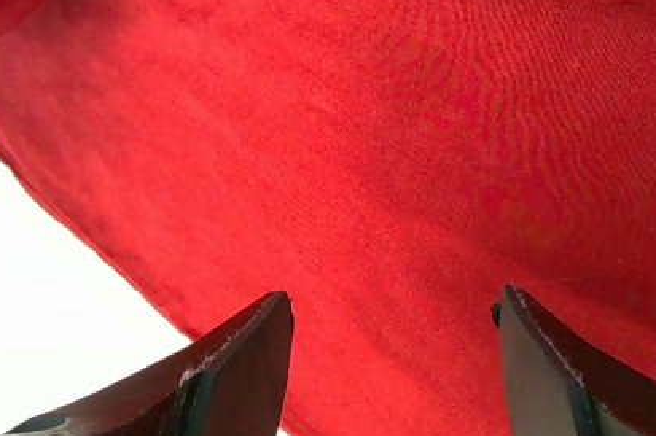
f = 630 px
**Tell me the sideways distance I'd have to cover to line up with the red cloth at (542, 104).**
Taken left-right from the claw, the red cloth at (542, 104) is located 34 millimeters to the right.

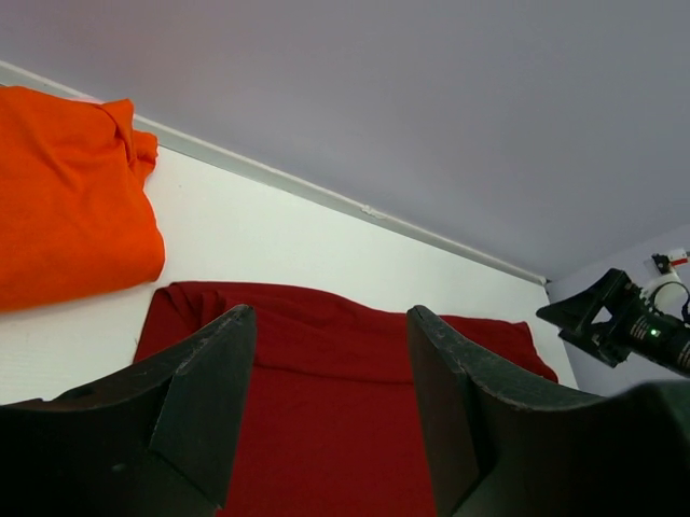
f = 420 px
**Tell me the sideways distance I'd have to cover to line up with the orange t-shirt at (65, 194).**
Taken left-right from the claw, the orange t-shirt at (65, 194) is located 230 millimeters to the left.

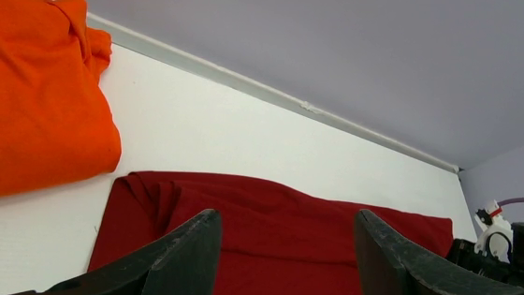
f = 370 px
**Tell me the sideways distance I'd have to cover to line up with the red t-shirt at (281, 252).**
Taken left-right from the claw, the red t-shirt at (281, 252) is located 21 millimeters to the left.

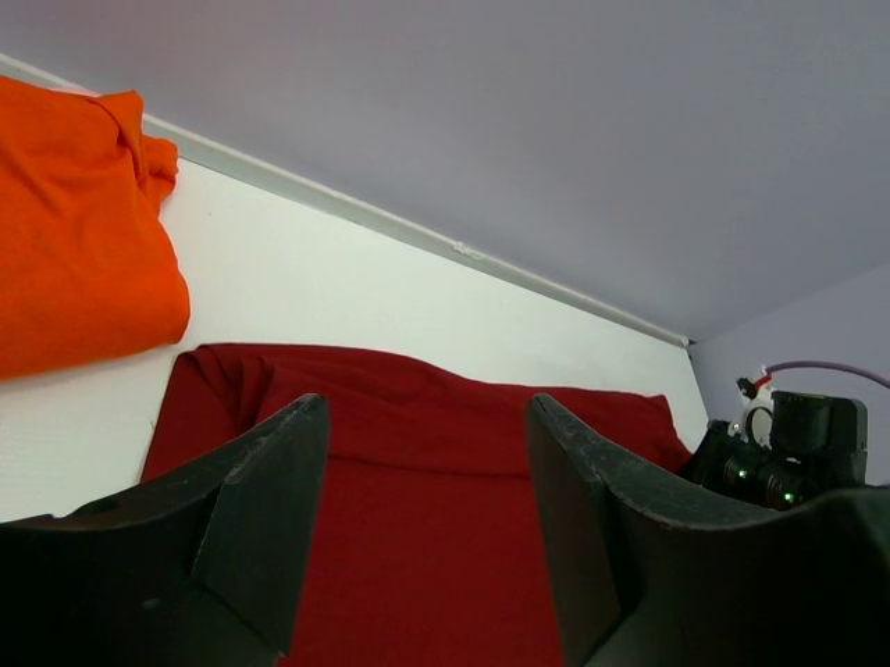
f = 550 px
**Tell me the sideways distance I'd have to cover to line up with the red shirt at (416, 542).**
Taken left-right from the claw, the red shirt at (416, 542) is located 21 millimeters to the left.

